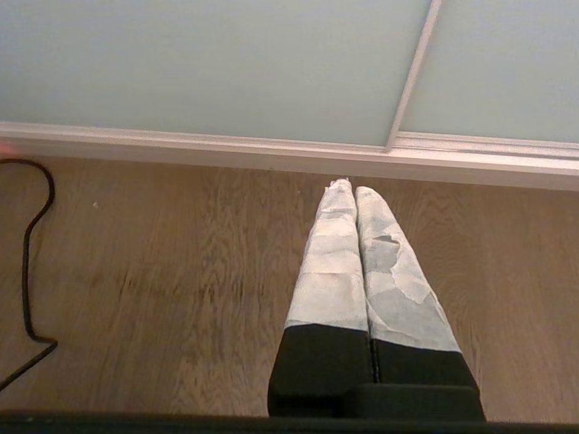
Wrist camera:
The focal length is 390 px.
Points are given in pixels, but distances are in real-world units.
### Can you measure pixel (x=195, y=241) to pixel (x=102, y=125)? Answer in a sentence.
Pixel (x=102, y=125) lies at a distance from pixel (x=195, y=241) of about 297 mm.

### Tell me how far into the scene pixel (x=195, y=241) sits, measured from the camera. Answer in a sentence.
Pixel (x=195, y=241) appears at a camera distance of 776 mm.

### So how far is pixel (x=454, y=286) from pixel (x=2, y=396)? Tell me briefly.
Straight-line distance, pixel (x=454, y=286) to pixel (x=2, y=396): 811 mm.

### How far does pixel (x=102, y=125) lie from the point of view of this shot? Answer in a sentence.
The depth at pixel (x=102, y=125) is 795 mm.

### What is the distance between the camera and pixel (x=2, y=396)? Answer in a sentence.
The depth of pixel (x=2, y=396) is 664 mm.

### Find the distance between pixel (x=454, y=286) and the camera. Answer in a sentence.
In this image, the depth of pixel (x=454, y=286) is roughly 739 mm.

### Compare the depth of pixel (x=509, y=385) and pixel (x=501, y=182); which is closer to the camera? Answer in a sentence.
Between pixel (x=509, y=385) and pixel (x=501, y=182), the one more in the foreground is pixel (x=509, y=385).

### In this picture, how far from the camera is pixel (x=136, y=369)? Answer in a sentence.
Along the camera's viewing axis, pixel (x=136, y=369) is 678 mm out.

